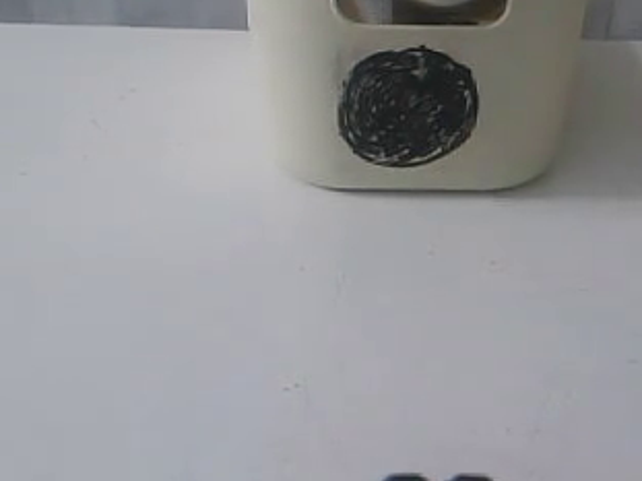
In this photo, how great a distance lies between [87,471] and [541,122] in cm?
27.1

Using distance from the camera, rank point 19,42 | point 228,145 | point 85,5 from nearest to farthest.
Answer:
1. point 228,145
2. point 19,42
3. point 85,5

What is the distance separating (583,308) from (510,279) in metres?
0.036

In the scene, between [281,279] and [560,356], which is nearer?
[560,356]

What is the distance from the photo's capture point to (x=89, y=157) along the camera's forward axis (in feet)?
1.829

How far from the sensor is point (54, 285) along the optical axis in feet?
1.493

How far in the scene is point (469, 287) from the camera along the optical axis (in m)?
0.447

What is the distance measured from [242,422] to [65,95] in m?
0.314

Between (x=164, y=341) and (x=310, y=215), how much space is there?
0.373 ft

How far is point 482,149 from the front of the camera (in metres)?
0.494

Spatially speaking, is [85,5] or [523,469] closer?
[523,469]

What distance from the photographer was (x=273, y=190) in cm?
52.4

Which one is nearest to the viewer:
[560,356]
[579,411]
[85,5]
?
[579,411]

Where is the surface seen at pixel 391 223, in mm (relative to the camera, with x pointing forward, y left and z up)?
(494, -34, 8)

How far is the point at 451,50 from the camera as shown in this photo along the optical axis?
0.463m

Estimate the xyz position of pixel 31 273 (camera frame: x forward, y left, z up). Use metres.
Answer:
(0.465, 0.126, -0.015)

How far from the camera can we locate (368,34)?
460mm

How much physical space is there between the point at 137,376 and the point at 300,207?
0.142 metres

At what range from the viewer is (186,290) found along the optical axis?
1.480ft

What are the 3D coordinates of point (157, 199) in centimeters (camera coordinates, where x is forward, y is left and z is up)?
(51.8, 8.0, 2.0)

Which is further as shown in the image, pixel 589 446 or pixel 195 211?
pixel 195 211

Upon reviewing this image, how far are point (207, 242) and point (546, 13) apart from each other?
7.39 inches

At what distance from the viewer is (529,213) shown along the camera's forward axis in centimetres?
49.9
